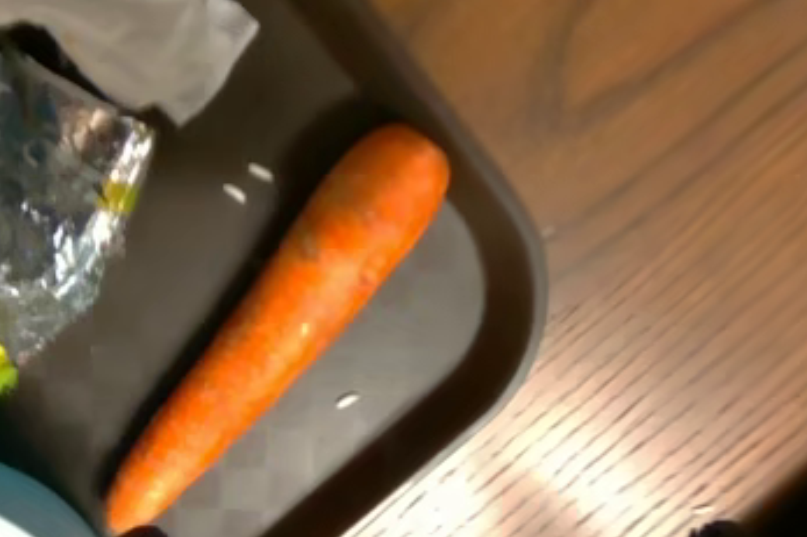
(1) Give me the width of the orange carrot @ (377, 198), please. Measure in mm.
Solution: 24 millimetres
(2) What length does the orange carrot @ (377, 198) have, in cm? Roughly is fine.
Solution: 14 centimetres
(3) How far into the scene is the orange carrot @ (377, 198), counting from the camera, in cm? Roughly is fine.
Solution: 19 centimetres
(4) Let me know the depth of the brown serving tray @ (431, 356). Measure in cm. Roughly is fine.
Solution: 23 centimetres
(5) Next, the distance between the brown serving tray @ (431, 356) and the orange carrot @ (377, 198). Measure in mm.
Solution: 58 millimetres
